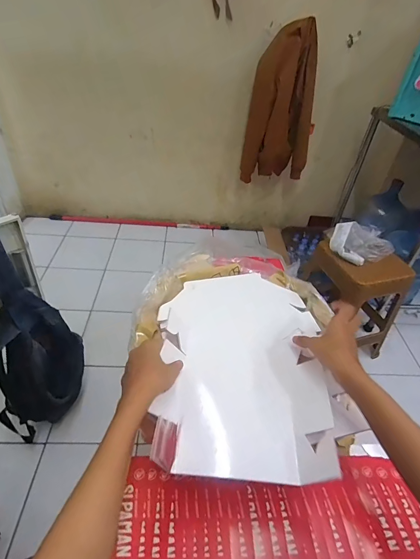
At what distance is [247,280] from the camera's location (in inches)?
26.66

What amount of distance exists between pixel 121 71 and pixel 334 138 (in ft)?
3.803

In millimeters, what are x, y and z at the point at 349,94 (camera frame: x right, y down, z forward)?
(711, -943, 1648)

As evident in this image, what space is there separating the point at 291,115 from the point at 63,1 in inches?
42.68

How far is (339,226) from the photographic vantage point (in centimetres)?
120.8

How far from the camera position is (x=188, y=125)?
5.594 ft

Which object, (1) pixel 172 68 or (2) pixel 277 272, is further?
(1) pixel 172 68

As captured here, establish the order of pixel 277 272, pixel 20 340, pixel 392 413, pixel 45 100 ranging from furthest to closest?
pixel 45 100 → pixel 20 340 → pixel 277 272 → pixel 392 413

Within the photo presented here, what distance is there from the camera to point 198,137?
1734 mm

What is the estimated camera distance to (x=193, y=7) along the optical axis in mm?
1380

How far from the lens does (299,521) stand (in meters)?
0.486

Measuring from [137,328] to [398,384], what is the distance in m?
1.169

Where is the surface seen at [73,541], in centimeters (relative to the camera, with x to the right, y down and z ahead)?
(-12.0, 23.0, 28.5)

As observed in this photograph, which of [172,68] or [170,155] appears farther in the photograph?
[170,155]

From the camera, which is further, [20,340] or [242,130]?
[242,130]

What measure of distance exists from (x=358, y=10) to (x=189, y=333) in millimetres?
1670

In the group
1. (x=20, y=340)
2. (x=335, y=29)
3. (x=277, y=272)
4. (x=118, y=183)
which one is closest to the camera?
(x=277, y=272)

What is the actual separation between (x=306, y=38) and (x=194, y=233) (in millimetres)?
1053

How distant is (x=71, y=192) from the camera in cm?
185.7

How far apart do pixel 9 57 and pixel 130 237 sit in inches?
37.55

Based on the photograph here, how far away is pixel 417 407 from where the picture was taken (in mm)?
1233

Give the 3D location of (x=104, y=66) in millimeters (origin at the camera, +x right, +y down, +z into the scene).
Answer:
(-506, -1021, 1551)

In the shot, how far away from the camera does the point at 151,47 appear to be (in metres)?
1.497
